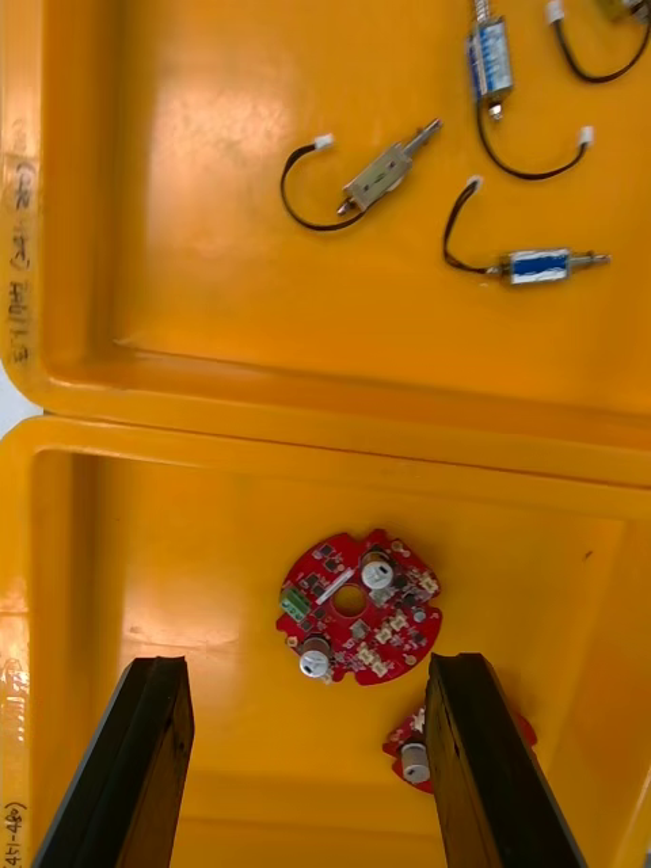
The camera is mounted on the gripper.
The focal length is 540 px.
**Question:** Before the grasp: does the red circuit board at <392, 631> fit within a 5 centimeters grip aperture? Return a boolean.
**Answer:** false

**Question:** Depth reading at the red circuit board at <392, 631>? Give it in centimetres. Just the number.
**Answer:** 30.2

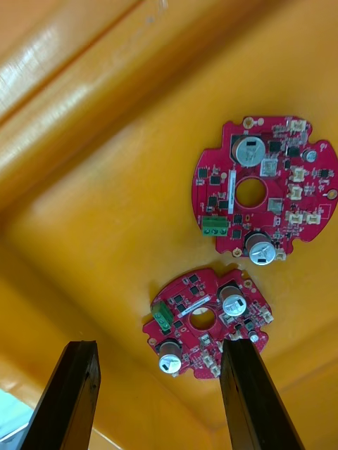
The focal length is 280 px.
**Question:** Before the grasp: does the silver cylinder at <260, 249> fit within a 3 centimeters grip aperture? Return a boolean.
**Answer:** true

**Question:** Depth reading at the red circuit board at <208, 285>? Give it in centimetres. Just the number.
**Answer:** 20.0

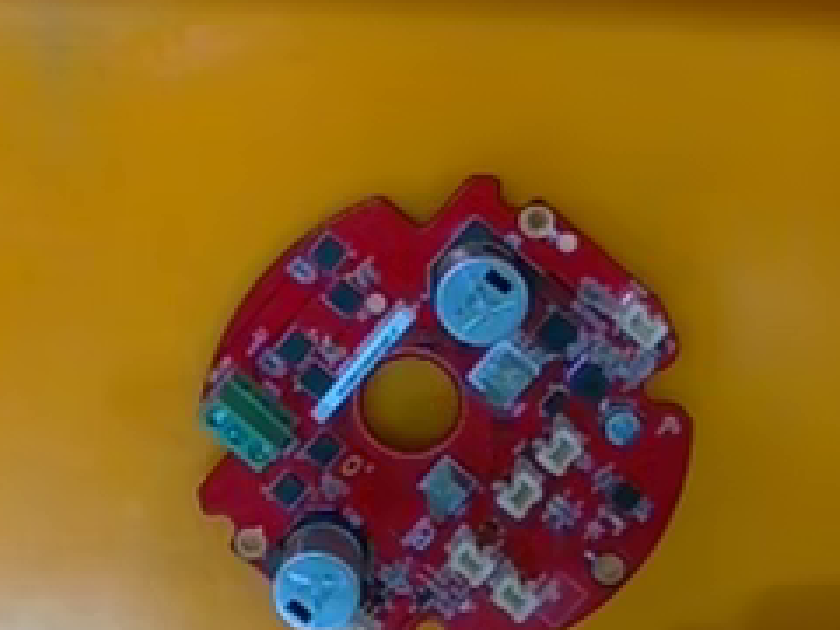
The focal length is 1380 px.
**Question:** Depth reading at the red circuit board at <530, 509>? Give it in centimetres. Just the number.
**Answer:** 26.2

